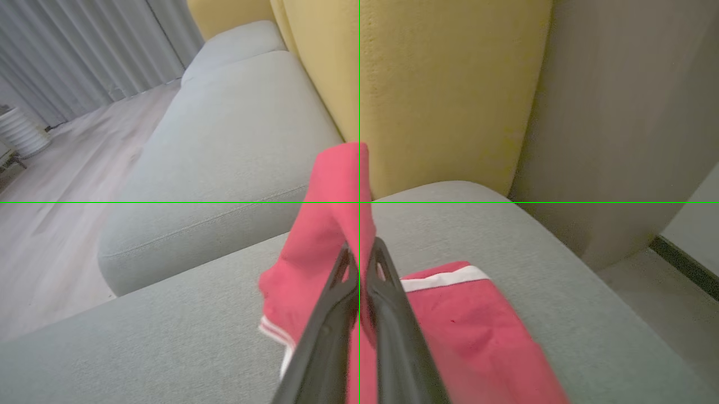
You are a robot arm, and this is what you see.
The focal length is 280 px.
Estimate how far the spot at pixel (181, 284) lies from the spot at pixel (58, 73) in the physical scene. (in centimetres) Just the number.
393.3
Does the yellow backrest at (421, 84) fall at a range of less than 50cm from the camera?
Yes
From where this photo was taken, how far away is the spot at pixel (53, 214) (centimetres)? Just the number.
143.1
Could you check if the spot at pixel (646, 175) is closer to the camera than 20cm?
No
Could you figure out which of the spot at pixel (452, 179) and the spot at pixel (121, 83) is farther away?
spot at pixel (121, 83)
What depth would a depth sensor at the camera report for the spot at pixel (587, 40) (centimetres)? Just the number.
37.3
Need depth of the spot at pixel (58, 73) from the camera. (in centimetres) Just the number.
260.2
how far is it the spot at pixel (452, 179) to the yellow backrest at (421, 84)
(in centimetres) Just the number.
19.1
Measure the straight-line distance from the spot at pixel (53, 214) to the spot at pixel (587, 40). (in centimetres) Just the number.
226.4
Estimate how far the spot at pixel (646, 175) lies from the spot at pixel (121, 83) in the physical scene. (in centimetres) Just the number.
410.1
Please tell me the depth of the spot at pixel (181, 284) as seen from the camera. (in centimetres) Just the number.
36.2
